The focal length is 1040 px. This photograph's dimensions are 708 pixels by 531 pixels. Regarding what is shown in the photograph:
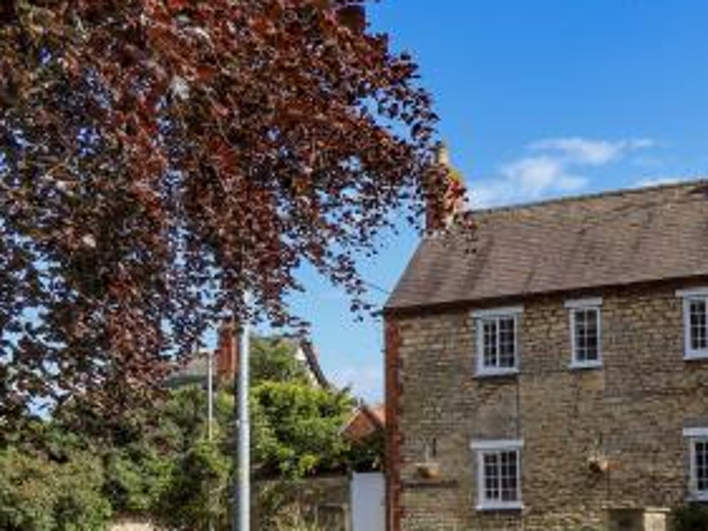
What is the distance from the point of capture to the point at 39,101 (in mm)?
7388

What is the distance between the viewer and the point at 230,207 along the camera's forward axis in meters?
7.89

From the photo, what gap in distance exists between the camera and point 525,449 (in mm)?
24208

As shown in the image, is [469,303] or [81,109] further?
[469,303]

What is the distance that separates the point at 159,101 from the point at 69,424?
13.8 feet

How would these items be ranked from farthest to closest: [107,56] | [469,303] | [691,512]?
[469,303] → [691,512] → [107,56]

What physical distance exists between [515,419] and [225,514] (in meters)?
7.87

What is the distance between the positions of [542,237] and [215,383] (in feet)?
61.6

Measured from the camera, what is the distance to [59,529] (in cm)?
3350

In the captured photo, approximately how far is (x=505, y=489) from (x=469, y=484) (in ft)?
2.90

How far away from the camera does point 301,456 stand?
37.2 metres

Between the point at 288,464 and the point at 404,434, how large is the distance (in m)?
11.2

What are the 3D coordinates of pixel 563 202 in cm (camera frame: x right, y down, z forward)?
(557, -166, 2767)

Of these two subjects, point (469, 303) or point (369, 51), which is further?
point (469, 303)

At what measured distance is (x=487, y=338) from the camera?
25617mm

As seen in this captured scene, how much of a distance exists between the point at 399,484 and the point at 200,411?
16000mm

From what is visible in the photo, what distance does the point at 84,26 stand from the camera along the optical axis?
575cm

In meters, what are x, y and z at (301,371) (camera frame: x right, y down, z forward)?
(-2.55, 5.39, 53.14)

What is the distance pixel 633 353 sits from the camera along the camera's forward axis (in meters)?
23.5

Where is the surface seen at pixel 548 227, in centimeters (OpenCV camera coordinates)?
(507, -98, 2709)

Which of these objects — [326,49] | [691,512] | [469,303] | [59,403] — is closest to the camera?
[326,49]

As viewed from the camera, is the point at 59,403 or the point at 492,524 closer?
the point at 59,403

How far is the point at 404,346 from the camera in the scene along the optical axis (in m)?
26.7
